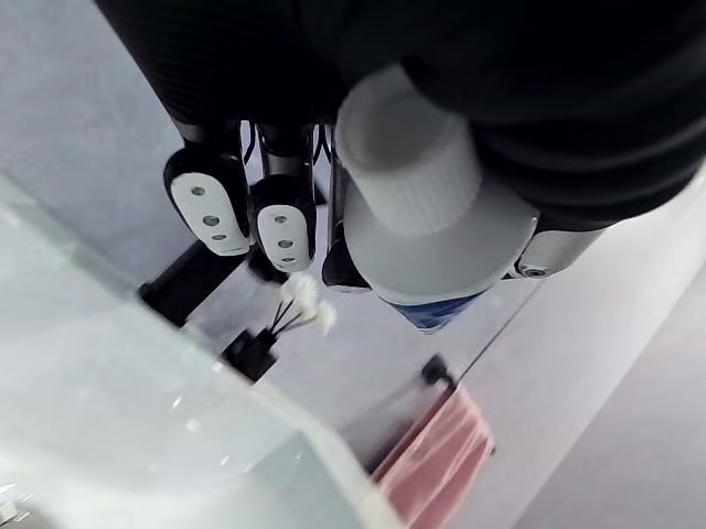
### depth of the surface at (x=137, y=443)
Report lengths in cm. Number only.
27.1

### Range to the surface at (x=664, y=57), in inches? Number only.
1.6

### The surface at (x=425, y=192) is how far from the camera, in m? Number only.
0.061

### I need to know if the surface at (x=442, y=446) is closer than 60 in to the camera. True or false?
true

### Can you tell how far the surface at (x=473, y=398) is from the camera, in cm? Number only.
70.0

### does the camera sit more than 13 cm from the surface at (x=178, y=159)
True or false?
false

